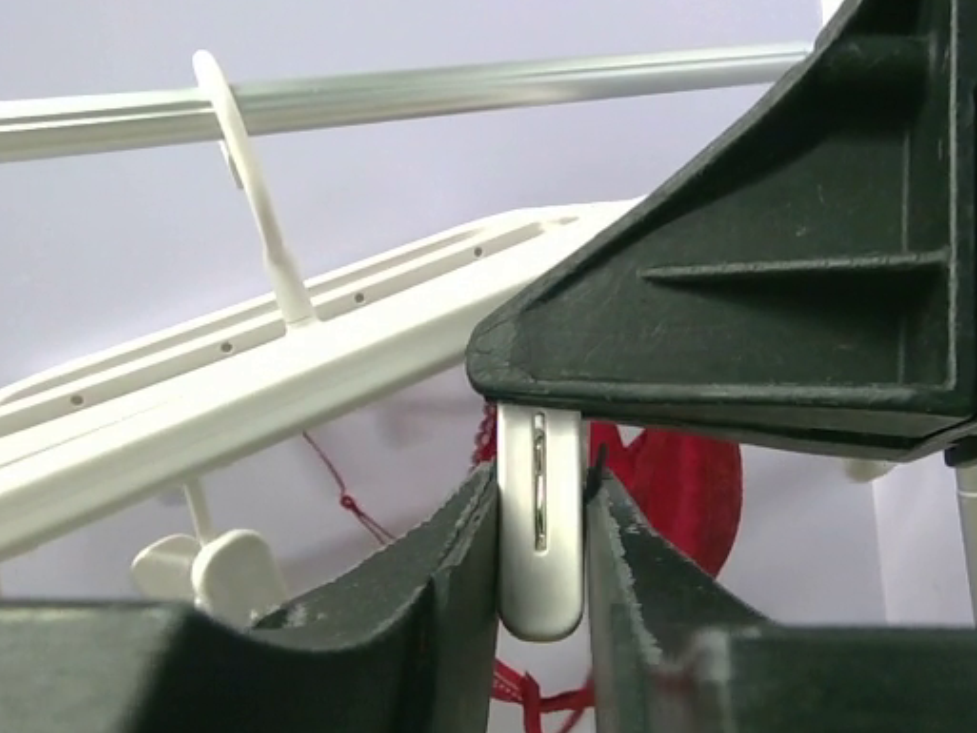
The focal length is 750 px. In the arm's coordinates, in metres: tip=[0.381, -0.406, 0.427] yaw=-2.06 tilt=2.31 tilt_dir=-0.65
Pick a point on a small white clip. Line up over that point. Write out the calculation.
Small white clip: pixel (543, 442)
Going straight down, the gripper lands at: (546, 483)
Error right in the image ≈ 0.001 m
Error up in the image ≈ -0.013 m (measured parallel to the ground, though from here the point appears above the landing spot)
Image right, in the arm's axes = (cos(yaw), sin(yaw)) = (cos(-2.06), sin(-2.06)) = (-0.470, -0.883)
Image up, in the arm's axes = (-sin(yaw), cos(yaw)) = (0.883, -0.470)
Move = error right * image right + error up * image up = 0.001 * (-0.470, -0.883) + (-0.013) * (0.883, -0.470) = (-0.012, 0.005) m
Target = tip + move = (0.381, -0.406) + (-0.012, 0.005) = (0.369, -0.401) m
Distance to move = sqrt((-0.012)^2 + 0.005^2) = 0.013 m
Lined up to begin with (within 0.02 m)? 0.013 < 0.02, so yes
